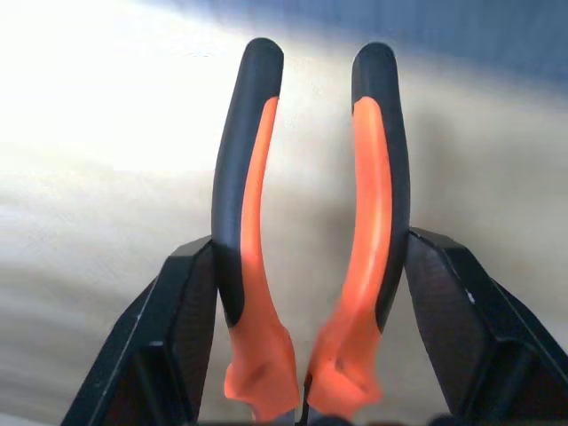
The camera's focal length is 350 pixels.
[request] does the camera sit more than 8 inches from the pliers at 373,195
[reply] no
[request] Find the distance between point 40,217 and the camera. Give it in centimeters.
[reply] It's about 17.4 centimeters away.
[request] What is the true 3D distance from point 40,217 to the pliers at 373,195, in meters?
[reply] They're about 0.168 meters apart.
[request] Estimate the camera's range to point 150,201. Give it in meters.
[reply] Looks like 0.173 meters.
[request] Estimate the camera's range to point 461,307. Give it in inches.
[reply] 2.7 inches from the camera.
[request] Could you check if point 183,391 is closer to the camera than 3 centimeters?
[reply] no
